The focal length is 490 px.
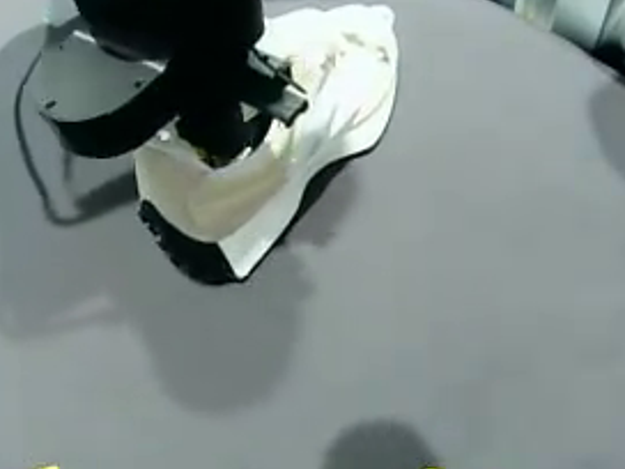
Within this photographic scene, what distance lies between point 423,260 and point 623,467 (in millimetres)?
212

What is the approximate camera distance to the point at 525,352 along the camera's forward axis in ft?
1.00

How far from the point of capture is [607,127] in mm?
408

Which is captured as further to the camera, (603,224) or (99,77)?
(603,224)

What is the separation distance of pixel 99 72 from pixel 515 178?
323 mm

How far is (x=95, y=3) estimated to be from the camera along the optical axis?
0.593ft

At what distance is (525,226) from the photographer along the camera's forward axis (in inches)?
14.06

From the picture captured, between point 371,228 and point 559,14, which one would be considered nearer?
point 371,228

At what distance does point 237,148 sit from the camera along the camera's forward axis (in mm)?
292

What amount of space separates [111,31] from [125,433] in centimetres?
25.3

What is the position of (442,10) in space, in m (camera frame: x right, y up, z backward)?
(0.152, 0.261, -0.506)

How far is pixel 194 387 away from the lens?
30.9cm

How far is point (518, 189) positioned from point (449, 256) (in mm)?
91

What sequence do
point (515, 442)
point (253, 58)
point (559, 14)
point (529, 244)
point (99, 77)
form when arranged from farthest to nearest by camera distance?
point (559, 14) → point (529, 244) → point (515, 442) → point (253, 58) → point (99, 77)

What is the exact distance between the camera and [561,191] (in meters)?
0.37

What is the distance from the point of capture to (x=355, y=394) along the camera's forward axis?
0.30m

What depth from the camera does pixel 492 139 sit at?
40.3 cm

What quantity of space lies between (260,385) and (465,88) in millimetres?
327

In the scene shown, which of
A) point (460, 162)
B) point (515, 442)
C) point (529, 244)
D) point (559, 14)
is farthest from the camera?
point (559, 14)

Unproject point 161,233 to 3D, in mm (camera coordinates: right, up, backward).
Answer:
(-114, 2, -360)

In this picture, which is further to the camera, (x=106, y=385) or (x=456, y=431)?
(x=106, y=385)

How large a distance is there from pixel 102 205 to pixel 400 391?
0.945ft

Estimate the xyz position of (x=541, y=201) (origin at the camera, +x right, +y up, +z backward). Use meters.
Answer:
(0.187, 0.032, -0.368)
